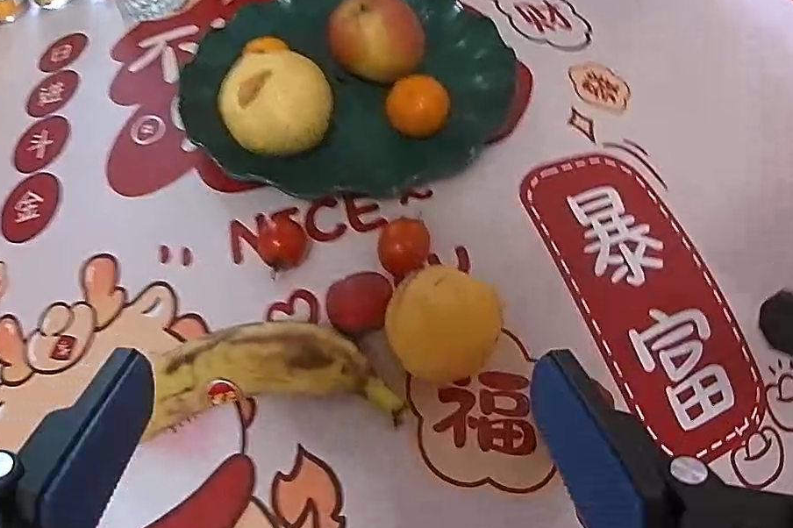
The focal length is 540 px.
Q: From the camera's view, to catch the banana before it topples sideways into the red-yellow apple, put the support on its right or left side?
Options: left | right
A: right
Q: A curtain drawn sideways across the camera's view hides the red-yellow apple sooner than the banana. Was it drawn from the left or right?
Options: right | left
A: right
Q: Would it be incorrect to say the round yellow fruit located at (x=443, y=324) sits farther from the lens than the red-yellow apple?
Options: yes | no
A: yes
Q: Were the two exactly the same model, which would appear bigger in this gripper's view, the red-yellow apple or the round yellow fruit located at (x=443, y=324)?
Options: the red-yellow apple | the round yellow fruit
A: the round yellow fruit
